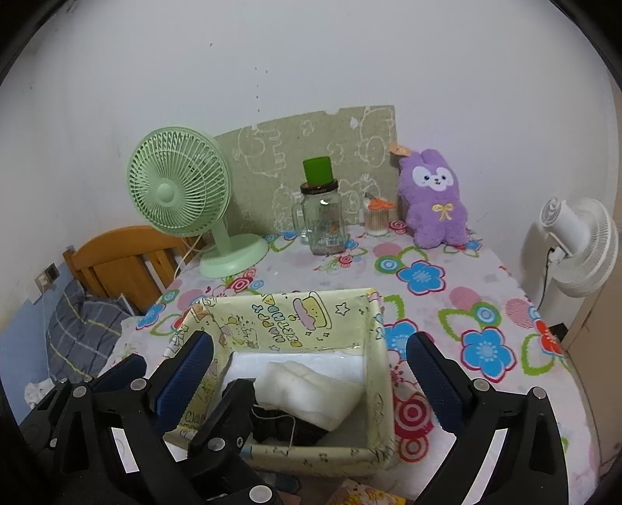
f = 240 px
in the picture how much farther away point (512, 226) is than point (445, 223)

Around 0.111 metres, I think.

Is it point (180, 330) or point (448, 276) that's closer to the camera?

Point (180, 330) is nearer the lens.

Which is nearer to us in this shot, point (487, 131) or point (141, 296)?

Point (487, 131) is closer to the camera.

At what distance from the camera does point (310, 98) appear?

That's 0.433 metres.

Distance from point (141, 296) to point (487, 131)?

Close to 1.283 metres.

